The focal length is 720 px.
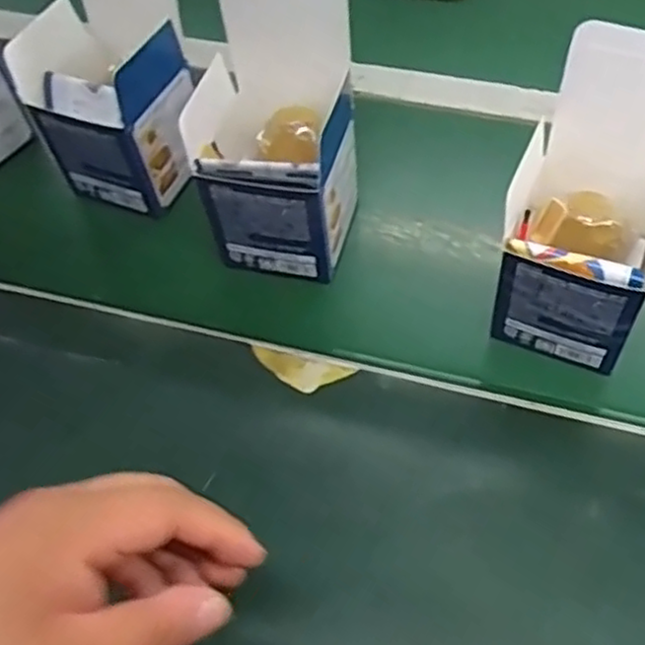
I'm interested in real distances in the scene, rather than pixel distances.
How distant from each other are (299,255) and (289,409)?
4.12 inches

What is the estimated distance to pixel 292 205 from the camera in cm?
44.9

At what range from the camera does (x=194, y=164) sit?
44.7 cm

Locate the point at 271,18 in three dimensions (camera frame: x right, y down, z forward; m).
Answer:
(-0.030, -0.183, 0.424)

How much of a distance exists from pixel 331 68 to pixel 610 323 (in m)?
0.228

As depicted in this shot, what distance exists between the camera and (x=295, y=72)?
0.445 m

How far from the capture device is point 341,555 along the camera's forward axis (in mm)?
421

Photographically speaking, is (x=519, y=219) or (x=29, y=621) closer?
(x=29, y=621)

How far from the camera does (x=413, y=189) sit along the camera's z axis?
0.646m

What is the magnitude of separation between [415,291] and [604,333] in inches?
5.50

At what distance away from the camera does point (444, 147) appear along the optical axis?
2.060 feet

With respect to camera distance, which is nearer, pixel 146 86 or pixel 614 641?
pixel 614 641

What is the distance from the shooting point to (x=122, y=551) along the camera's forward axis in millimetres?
286

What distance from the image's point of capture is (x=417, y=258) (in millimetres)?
514

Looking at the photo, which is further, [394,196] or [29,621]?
[394,196]

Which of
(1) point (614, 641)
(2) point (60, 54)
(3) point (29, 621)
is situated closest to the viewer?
(3) point (29, 621)

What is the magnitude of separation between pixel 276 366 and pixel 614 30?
11.04 inches

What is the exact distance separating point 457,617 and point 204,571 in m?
0.146

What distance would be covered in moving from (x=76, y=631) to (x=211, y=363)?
0.727ft

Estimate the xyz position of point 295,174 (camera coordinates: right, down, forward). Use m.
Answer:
(-0.016, -0.092, 0.441)

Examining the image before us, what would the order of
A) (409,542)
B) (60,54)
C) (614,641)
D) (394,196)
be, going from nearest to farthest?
(614,641) → (409,542) → (60,54) → (394,196)

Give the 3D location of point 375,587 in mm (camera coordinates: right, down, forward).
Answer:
(30, 145, 409)

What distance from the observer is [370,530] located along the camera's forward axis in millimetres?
426
